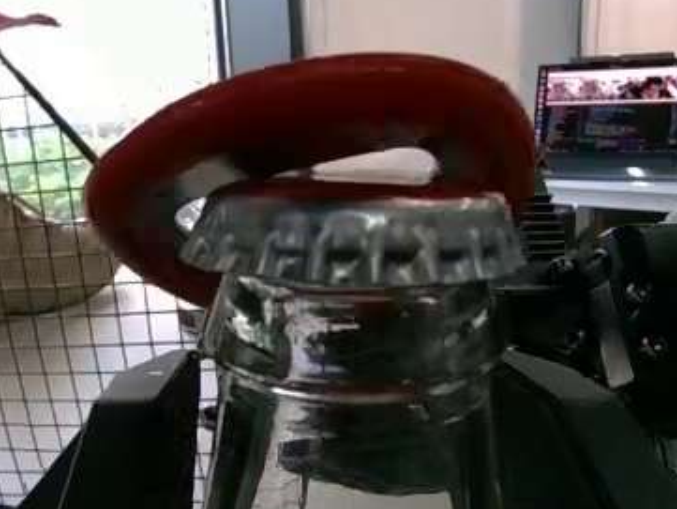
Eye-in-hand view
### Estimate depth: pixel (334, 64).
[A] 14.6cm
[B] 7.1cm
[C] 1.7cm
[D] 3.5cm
B

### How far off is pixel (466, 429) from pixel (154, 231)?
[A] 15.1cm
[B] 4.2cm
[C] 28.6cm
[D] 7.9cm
B

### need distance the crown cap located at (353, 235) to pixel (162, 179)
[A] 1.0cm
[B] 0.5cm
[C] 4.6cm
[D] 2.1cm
D

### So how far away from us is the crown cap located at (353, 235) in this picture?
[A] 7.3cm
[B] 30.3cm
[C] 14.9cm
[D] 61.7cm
A

